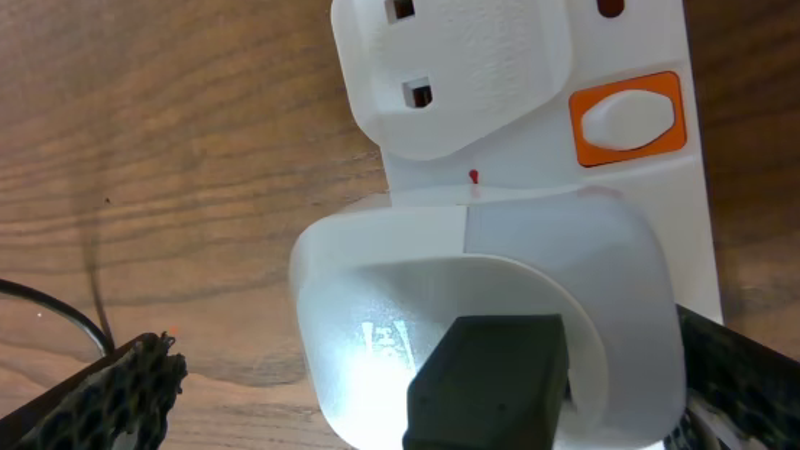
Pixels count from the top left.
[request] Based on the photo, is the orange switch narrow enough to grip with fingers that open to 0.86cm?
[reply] No
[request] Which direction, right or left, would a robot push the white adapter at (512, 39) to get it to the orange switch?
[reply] Right
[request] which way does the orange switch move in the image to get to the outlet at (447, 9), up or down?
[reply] Up
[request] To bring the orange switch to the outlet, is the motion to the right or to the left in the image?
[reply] Left
